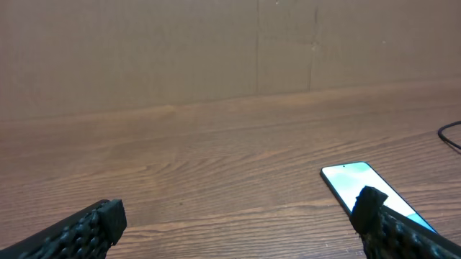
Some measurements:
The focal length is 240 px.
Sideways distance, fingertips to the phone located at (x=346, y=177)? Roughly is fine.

Right by 17 cm

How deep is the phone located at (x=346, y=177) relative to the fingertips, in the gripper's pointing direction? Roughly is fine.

20 cm

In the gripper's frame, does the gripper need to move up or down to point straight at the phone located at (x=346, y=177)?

Down

